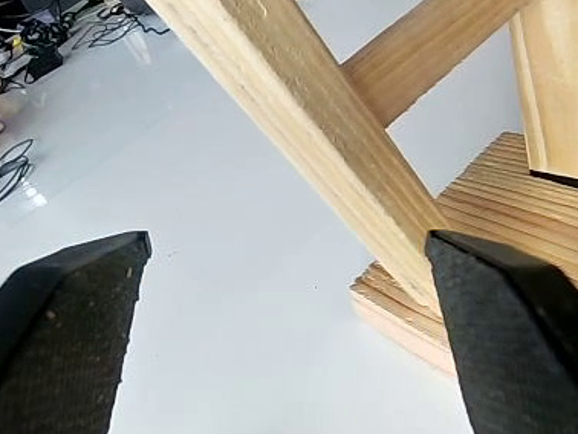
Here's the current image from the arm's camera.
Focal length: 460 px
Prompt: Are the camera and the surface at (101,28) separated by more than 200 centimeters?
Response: no

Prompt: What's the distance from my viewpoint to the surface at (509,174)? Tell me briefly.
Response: 24.5 centimeters or so.

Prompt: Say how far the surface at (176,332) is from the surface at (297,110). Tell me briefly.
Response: Straight line: 20.9 centimeters.

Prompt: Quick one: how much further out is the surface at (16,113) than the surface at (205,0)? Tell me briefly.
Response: Just about 74.8 centimeters.

